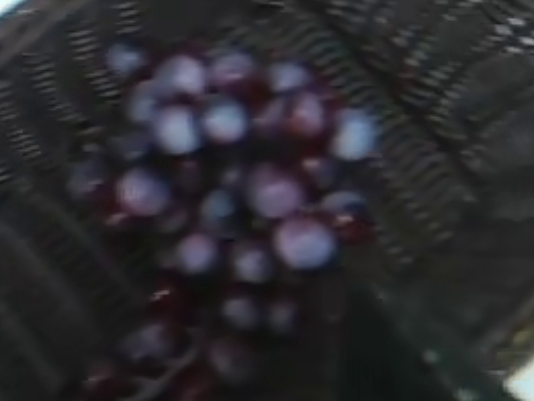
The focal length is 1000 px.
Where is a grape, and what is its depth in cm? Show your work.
Location: (305, 242)
Edges: (275, 242), (336, 242)
Size in pixels = 336 - 275 = 61 px
Actual size ≈ 2.5 cm
Distance from the camera = focal length × actual size / size in pixels = 1000 × 2.5 / 61 = 41.0 cm
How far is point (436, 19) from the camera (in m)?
0.410
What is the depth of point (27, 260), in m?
0.422
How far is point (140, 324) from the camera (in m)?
0.412
